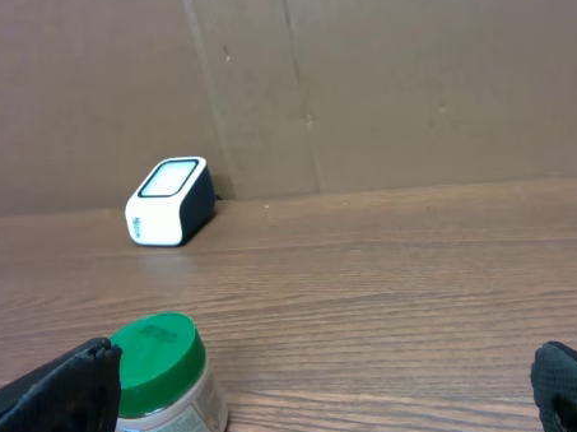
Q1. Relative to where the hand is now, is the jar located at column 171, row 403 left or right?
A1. left

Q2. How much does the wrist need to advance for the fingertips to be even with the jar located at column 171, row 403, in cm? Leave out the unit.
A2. 10.2

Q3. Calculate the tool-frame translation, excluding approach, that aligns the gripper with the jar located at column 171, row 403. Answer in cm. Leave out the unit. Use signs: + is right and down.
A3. (-9.9, 13.5)

